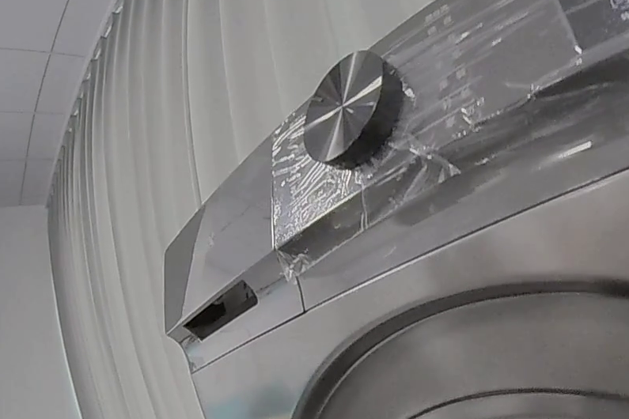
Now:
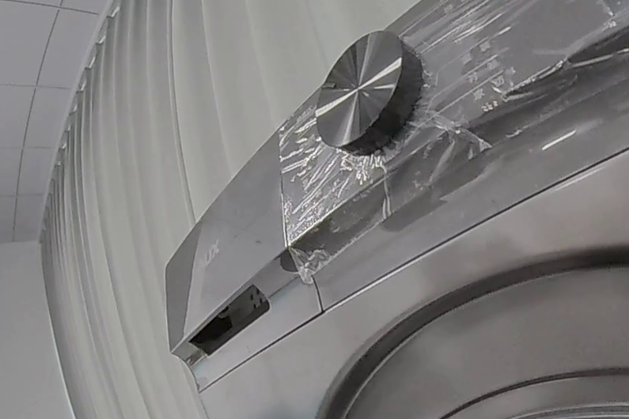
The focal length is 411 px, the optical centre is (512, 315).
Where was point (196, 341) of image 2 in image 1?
[190, 326]
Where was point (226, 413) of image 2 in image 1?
[216, 394]
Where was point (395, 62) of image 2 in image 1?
[376, 81]
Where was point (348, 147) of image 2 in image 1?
[331, 162]
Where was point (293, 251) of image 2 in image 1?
[280, 253]
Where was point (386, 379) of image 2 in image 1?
[360, 378]
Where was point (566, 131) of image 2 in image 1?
[532, 161]
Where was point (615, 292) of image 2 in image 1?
[568, 318]
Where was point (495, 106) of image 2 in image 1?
[464, 135]
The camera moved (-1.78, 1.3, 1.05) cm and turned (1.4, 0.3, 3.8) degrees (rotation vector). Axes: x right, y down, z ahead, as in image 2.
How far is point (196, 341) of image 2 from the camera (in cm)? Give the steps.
Match in image 1: (190, 326)
Lens distortion: too large to triangulate
Estimated depth: about 28.3 cm
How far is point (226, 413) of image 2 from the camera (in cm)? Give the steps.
Match in image 1: (216, 394)
Lens distortion: too large to triangulate
Estimated depth: about 28.7 cm
